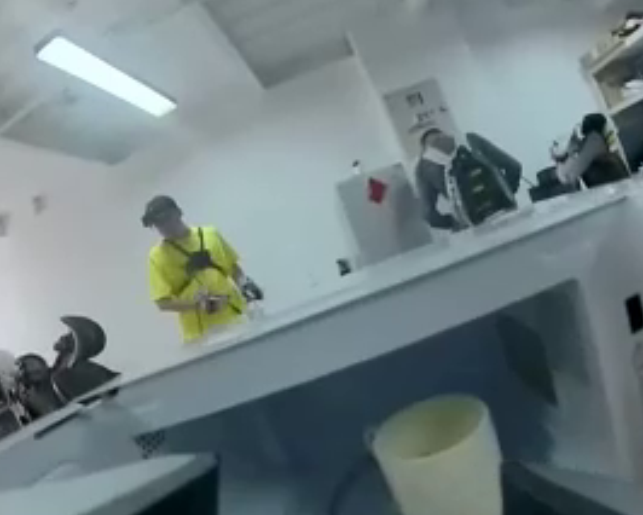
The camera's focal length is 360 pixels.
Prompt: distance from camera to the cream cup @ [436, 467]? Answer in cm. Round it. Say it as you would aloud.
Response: twenty centimetres

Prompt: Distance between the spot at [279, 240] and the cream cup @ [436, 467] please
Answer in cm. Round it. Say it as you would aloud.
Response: three hundred five centimetres

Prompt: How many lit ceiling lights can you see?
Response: I can see one lit ceiling light.

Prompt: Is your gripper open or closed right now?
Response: My gripper looks open, with its two dark-edged jaws wide apart at the bottom of the view.

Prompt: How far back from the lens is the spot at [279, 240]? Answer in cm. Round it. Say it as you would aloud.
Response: three hundred twenty-one centimetres

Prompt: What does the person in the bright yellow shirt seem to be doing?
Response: They seem to be standing at the far side of the white table, looking down and handling something with their hands, though exactly what isn't clear.

